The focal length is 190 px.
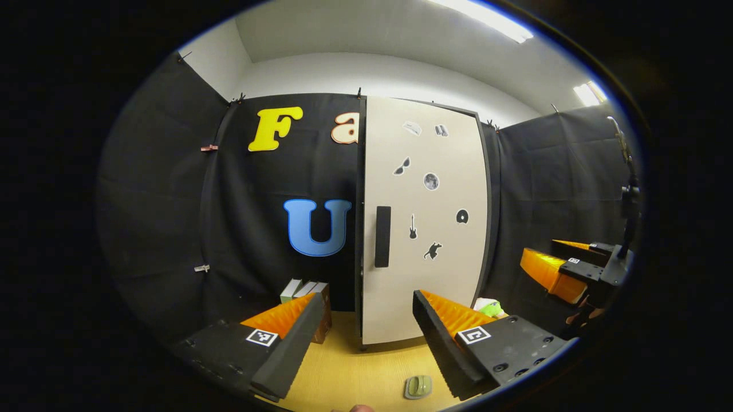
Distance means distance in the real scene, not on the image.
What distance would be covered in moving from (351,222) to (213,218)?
741mm

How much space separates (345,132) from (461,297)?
978 millimetres

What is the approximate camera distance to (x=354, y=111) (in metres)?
0.913

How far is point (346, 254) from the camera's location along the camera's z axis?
85.9 centimetres

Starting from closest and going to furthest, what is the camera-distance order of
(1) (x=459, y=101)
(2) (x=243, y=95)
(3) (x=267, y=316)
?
1. (3) (x=267, y=316)
2. (2) (x=243, y=95)
3. (1) (x=459, y=101)

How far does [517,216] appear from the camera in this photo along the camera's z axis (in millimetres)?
897

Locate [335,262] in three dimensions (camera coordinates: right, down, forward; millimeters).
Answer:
(-147, 305, 854)

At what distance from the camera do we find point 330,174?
87.2 cm

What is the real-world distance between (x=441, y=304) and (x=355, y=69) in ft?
4.777

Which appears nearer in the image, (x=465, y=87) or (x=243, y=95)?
(x=243, y=95)

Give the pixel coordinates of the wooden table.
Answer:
(355, 372)

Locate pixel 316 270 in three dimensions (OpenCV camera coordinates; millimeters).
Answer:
(-243, 355, 843)

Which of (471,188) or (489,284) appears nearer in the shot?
(471,188)

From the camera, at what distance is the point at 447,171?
1.390ft

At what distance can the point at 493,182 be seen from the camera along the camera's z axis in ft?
3.233

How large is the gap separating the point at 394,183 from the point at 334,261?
24.29 inches

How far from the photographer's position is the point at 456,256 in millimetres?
425

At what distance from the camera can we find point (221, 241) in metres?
0.720
